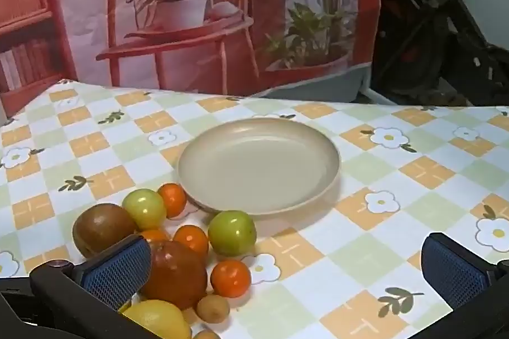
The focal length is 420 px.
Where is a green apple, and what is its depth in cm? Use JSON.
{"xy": [232, 228], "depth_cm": 38.0}
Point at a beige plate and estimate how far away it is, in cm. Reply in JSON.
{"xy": [263, 166], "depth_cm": 51.7}
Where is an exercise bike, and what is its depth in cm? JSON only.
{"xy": [431, 47], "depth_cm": 138.8}
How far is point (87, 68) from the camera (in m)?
0.97
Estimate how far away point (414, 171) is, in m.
0.51
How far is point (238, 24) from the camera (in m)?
1.16
